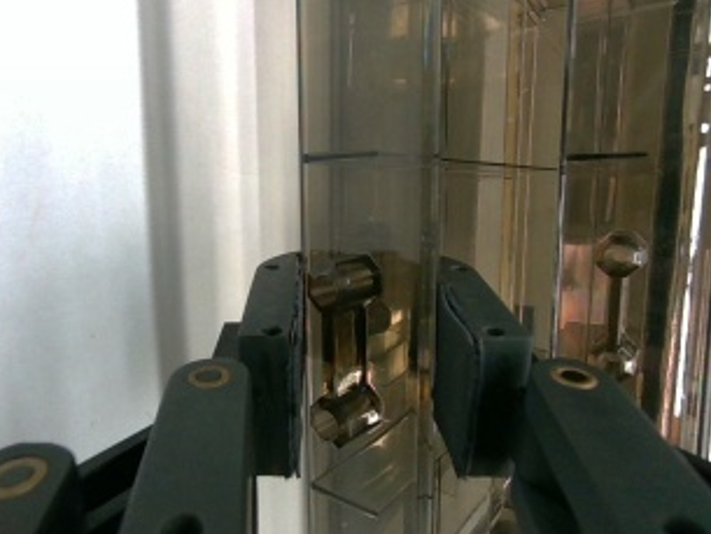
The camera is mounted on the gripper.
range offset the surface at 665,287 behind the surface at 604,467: 68 mm
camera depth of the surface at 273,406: 75 mm
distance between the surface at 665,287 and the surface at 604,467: 83 mm
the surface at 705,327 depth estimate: 119 mm
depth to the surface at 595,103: 114 mm
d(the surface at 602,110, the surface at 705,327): 54 mm
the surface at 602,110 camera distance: 120 mm
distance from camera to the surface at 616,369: 106 mm
